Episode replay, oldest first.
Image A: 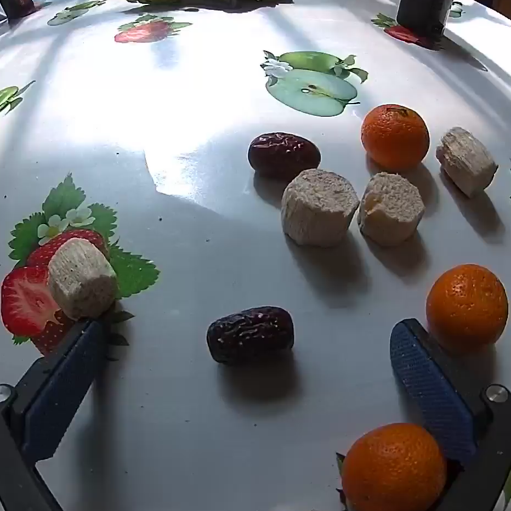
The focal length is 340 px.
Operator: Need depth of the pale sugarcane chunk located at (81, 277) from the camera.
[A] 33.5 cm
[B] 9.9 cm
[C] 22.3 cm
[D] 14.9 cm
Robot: [B] 9.9 cm
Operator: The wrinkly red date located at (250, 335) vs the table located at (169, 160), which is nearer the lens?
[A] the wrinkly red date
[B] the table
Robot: [A] the wrinkly red date
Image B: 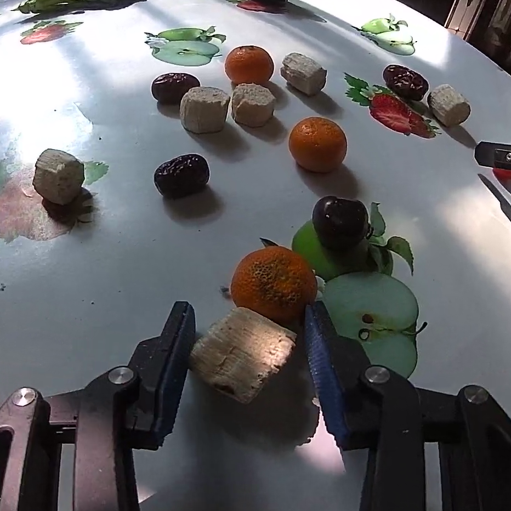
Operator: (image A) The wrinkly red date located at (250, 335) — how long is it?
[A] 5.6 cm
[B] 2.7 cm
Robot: [B] 2.7 cm
